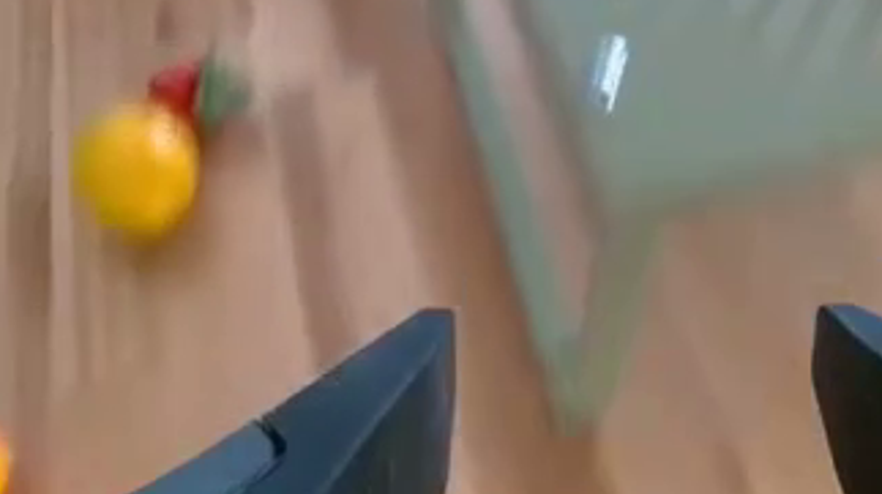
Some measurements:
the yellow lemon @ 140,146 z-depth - 316 mm
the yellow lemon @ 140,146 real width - 41 mm
